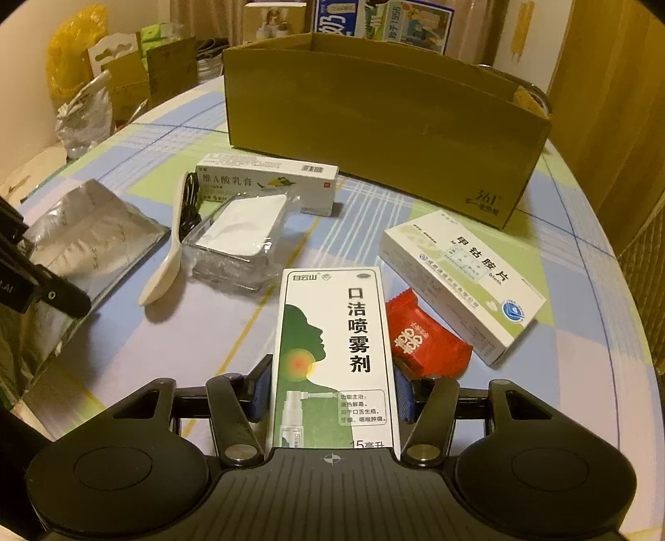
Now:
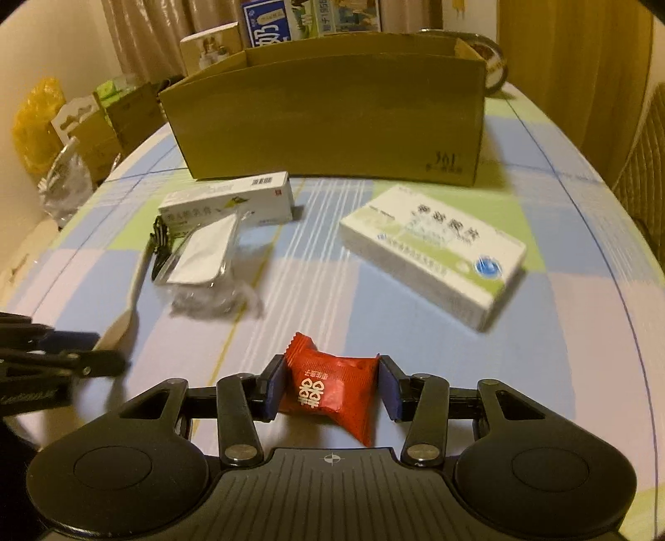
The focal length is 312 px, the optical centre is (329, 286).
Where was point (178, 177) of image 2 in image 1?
[212, 138]
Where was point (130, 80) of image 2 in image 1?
[176, 30]
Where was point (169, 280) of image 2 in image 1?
[200, 243]
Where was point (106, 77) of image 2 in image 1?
[154, 20]
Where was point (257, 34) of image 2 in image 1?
[322, 21]
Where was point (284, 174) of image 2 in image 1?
[335, 168]
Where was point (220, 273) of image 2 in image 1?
[263, 252]
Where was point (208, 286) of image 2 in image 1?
[244, 262]
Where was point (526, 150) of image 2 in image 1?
[553, 207]
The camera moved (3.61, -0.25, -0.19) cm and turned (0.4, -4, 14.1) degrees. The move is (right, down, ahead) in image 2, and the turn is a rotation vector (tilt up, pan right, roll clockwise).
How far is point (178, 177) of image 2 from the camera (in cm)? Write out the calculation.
In image 1: (212, 138)
Lens distortion: too large to triangulate
Depth ≈ 36.7 cm
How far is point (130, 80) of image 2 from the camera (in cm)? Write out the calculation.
In image 1: (176, 30)
Lens distortion: too large to triangulate
Depth ≈ 98.5 cm
